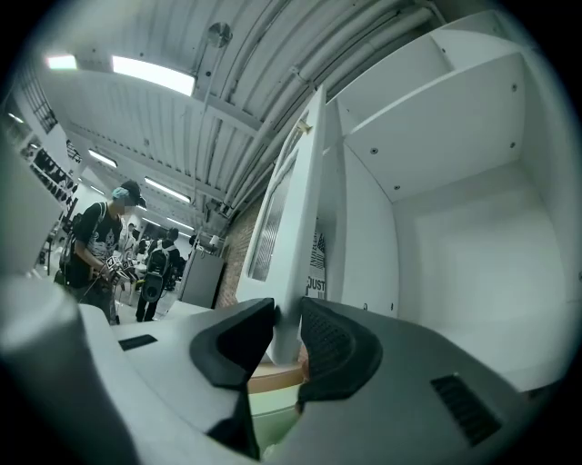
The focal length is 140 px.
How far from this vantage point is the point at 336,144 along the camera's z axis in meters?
0.22

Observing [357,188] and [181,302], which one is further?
[181,302]

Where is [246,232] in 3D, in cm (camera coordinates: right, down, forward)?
(-58.8, 3.1, 182.6)

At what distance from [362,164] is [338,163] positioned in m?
0.09

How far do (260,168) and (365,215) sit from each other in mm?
1597

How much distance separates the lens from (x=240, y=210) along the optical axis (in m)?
3.04

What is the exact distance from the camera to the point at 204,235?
247.5 cm

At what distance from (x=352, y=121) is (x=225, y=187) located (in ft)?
9.46

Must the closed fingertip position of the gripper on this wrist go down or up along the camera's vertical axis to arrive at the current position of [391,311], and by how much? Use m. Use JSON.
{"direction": "down", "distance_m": 0.104}

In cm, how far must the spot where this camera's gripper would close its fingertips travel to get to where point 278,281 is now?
1.5

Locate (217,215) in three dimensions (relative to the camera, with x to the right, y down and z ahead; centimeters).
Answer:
(-187.8, -36.6, 333.3)

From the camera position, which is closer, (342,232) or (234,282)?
(342,232)

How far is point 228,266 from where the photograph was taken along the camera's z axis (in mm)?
2034

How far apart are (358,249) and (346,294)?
6.1 centimetres

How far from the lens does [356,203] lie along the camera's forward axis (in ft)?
0.62

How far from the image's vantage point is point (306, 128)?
169mm

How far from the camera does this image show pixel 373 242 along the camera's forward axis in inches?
7.70

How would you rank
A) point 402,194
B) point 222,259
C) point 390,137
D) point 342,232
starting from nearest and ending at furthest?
point 342,232 < point 390,137 < point 402,194 < point 222,259

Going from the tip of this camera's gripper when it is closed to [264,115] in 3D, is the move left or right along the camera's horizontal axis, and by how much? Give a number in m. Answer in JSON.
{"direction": "left", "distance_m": 0.285}

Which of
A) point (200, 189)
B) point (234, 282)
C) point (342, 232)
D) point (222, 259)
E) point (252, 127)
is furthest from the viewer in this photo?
point (200, 189)

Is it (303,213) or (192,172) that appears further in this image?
(192,172)

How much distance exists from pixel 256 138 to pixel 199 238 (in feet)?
7.13

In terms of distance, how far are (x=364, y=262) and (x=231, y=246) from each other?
255.4 centimetres

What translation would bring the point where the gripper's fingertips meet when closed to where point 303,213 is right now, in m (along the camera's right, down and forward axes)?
(0.019, -0.068, 0.020)

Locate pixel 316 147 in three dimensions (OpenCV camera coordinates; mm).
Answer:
(31, -97, 147)

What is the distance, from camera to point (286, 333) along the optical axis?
0.10 meters

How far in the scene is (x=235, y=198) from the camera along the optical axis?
2270 millimetres
